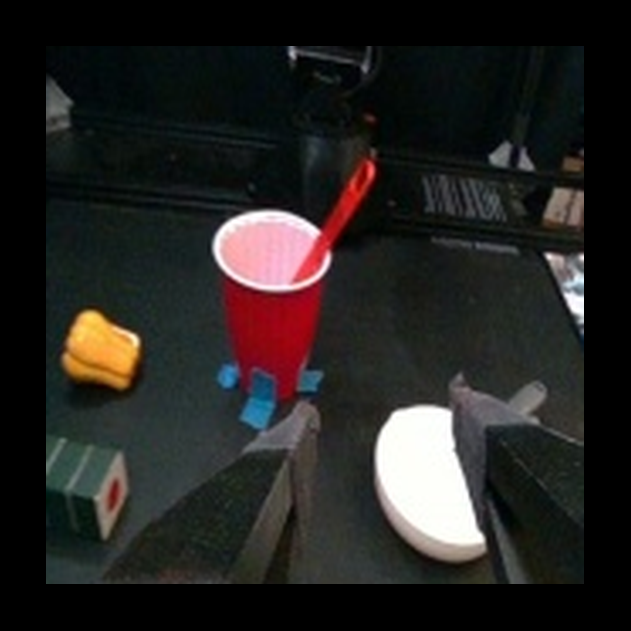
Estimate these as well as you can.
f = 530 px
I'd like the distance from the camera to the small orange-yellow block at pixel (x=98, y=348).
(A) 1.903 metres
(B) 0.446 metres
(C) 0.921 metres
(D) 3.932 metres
(B)
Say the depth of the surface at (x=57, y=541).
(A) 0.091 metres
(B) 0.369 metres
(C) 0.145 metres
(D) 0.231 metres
(B)
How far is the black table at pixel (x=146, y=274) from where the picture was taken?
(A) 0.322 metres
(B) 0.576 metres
(B)
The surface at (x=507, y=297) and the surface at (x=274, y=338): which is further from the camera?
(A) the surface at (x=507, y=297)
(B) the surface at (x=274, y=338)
(A)
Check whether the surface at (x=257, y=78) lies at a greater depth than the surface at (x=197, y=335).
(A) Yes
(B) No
(A)
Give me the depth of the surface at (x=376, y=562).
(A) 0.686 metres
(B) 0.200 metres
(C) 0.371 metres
(C)
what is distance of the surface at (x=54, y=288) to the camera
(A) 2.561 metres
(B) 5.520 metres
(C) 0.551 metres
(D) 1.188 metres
(C)
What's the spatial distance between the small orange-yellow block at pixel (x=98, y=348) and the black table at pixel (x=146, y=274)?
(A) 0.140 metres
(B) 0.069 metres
(A)
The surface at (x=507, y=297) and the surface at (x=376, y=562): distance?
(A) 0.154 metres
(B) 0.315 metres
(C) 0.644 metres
(B)
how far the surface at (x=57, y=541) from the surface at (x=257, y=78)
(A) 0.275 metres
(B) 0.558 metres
(B)
